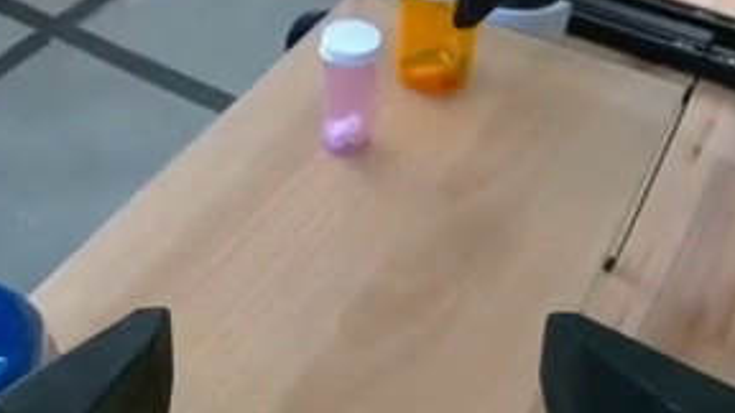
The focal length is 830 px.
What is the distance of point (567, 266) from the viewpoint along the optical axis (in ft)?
1.194

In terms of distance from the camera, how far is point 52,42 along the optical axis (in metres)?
2.073

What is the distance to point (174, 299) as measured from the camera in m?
0.337

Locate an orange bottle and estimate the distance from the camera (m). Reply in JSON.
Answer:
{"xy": [435, 19], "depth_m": 0.414}

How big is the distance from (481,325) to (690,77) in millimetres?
462

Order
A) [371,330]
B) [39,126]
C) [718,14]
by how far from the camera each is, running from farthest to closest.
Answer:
[39,126], [718,14], [371,330]

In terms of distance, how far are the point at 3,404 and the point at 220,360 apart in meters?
0.249

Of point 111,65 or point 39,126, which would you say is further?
point 111,65

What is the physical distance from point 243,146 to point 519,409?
0.181 m

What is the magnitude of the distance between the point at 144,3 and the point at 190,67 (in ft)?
1.056

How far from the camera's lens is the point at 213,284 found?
344mm

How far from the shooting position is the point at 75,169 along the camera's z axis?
1756 millimetres

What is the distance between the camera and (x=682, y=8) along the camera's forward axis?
750mm

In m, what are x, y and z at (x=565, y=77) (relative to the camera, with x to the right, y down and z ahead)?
(0.105, -0.070, 0.457)

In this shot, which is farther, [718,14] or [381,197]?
[718,14]

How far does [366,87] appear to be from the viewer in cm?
38.3

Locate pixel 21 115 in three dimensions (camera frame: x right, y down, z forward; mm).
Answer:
(-809, -212, 1868)

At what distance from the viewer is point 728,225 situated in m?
0.595
